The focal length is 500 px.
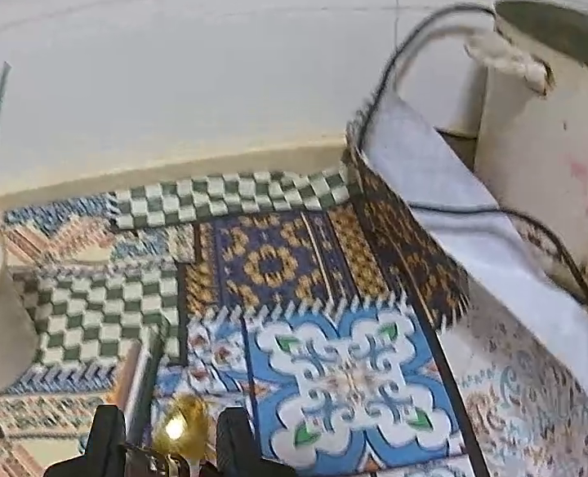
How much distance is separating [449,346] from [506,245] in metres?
0.107

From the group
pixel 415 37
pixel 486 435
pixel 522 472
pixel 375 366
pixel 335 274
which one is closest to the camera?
pixel 522 472

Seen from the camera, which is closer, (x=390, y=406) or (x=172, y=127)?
(x=390, y=406)

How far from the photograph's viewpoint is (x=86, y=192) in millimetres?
454

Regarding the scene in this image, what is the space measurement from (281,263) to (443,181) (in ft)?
0.507

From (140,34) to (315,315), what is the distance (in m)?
0.272

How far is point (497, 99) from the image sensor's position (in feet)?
1.258

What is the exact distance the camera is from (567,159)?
32.6 centimetres

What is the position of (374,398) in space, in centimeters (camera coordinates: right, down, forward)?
(5.5, 10.0, 31.3)

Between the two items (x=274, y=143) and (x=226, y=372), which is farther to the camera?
(x=274, y=143)

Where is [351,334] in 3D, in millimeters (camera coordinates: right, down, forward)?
(42, 67, 357)

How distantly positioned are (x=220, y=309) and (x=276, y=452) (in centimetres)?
12.5

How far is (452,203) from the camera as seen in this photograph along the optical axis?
0.411 m

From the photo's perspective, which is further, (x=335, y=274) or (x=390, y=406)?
(x=335, y=274)

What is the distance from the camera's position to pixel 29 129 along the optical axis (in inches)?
16.22

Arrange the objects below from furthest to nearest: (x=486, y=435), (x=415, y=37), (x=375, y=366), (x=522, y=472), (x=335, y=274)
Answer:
(x=415, y=37), (x=335, y=274), (x=375, y=366), (x=486, y=435), (x=522, y=472)

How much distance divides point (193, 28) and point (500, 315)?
325 millimetres

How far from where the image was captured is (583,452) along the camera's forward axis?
0.242 meters

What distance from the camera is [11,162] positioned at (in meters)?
0.426

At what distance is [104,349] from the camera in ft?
1.092

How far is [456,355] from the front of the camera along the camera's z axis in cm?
34.2

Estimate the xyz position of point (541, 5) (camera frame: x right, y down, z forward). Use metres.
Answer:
(0.259, -0.232, 0.421)

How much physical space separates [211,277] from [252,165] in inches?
5.37
